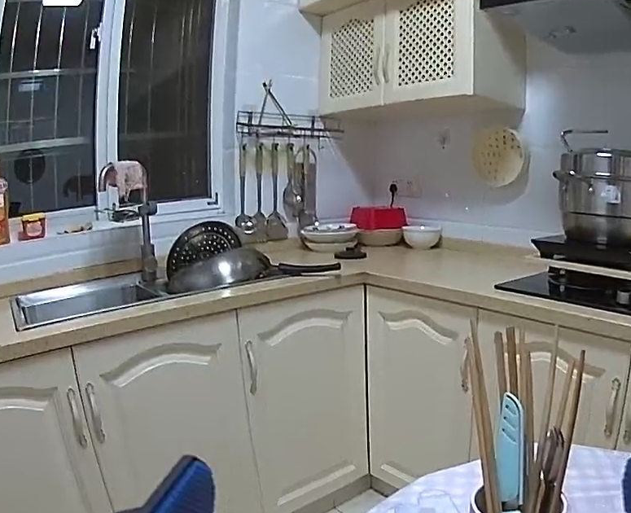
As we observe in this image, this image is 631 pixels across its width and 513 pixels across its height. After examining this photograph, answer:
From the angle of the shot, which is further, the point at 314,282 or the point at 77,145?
the point at 77,145

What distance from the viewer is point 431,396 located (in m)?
1.331

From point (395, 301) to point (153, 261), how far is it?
75.9 centimetres

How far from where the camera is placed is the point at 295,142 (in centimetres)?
196.8

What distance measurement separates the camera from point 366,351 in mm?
1527

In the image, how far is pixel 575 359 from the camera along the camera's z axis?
975 mm

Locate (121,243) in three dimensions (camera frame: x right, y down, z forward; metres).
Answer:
(-0.655, -0.058, 1.602)

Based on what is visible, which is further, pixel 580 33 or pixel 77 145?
pixel 77 145

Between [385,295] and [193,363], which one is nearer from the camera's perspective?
[193,363]

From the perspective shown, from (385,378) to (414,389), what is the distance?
11.9 centimetres

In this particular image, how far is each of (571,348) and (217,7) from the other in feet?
5.573

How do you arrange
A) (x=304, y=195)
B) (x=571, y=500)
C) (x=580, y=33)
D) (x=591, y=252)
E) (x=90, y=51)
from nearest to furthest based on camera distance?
(x=571, y=500) → (x=591, y=252) → (x=580, y=33) → (x=90, y=51) → (x=304, y=195)

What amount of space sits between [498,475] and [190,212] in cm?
159.6

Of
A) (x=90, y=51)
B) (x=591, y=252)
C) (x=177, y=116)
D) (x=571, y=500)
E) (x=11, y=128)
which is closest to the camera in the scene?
(x=571, y=500)

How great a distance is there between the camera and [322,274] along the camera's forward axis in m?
1.428

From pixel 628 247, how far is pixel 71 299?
1495 millimetres

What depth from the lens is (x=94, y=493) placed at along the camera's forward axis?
1.026 metres

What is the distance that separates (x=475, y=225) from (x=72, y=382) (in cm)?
146.9

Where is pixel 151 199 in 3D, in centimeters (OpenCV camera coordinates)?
(-60.1, -21.5, 175.0)

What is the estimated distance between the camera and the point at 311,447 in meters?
1.435

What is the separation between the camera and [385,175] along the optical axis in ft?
7.133

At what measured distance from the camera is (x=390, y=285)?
4.645ft

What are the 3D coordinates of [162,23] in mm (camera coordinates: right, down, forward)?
(-595, -859, 1658)
